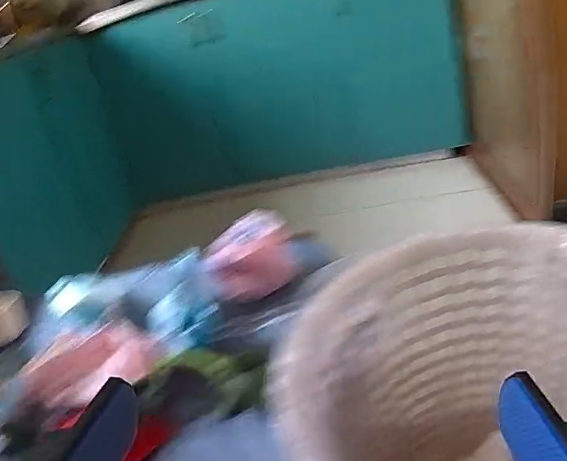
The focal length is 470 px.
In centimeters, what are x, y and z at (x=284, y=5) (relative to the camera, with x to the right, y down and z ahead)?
(-0.8, -75.9, 146.4)

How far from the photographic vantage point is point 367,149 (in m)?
1.708

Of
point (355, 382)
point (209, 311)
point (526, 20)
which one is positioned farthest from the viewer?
point (526, 20)

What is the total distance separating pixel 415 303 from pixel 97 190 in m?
1.398

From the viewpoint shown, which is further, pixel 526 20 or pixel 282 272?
pixel 526 20

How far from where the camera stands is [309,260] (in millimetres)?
466

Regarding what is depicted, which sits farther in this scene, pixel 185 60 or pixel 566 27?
pixel 185 60

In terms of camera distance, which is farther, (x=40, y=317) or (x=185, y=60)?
(x=185, y=60)

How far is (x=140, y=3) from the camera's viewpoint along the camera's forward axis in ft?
4.764

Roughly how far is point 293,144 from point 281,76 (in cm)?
25.9

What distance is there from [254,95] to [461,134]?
0.781 meters

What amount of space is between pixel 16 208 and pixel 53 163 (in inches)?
9.30

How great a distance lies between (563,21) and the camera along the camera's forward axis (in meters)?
0.994

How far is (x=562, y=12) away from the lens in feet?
3.221

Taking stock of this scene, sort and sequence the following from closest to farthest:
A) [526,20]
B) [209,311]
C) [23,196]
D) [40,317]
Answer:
1. [209,311]
2. [40,317]
3. [526,20]
4. [23,196]

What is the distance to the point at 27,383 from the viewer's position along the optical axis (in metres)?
0.337

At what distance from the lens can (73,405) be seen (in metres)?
0.336

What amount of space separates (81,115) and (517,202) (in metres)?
1.432

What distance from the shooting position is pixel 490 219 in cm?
131.0

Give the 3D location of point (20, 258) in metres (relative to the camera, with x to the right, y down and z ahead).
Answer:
(-0.683, 0.065, 1.080)

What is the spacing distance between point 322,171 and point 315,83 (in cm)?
33.7

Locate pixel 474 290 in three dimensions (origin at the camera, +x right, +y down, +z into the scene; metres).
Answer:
(0.163, 0.051, 0.378)

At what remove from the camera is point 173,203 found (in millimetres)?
1842
